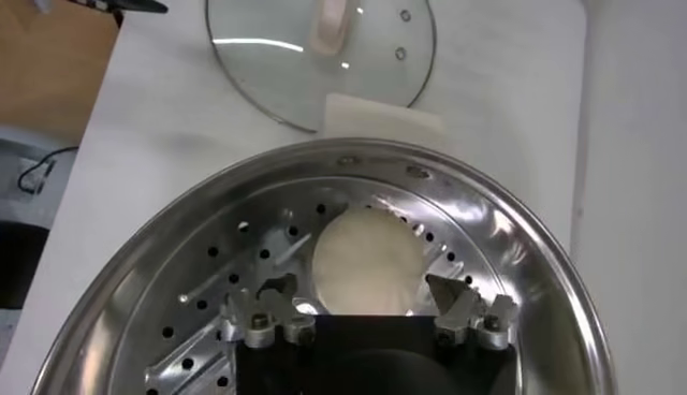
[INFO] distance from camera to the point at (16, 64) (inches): 39.2
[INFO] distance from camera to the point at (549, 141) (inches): 19.2
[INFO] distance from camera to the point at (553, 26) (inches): 20.3
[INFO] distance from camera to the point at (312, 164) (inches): 9.3
